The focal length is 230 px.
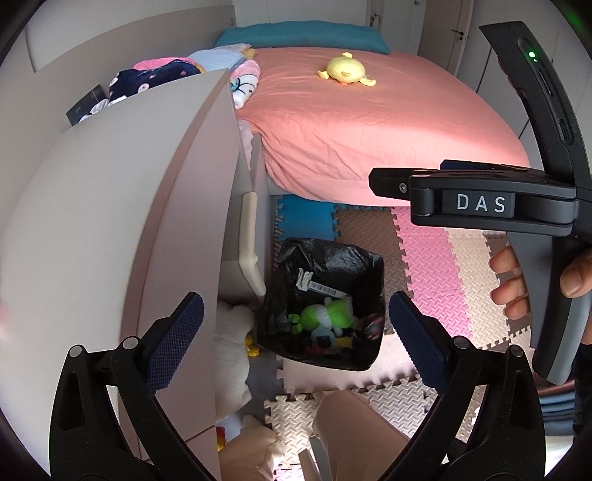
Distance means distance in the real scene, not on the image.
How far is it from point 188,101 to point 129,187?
15.0cm

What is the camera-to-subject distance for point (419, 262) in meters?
0.899

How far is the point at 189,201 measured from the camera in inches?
7.98

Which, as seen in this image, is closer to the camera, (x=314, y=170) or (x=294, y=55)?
(x=314, y=170)

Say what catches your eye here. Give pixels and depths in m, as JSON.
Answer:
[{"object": "black-lined bin", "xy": [326, 307], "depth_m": 0.755}]

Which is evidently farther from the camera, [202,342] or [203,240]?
[203,240]

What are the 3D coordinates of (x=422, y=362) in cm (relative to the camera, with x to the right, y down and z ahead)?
(4.7, 4.7, 6.7)

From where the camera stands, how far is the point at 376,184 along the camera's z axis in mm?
135

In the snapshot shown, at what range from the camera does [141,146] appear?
182 mm

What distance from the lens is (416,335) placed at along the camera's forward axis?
0.075 metres

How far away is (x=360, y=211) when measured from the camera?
1042 millimetres

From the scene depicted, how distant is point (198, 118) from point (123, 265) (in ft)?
0.576

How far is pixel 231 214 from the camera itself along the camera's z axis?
52.4 centimetres

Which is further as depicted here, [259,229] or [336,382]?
[336,382]

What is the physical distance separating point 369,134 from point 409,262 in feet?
1.813

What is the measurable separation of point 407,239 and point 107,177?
3.468ft

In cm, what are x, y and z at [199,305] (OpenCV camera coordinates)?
(-4.8, 3.3, 10.1)

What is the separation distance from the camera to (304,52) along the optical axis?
1.181 metres
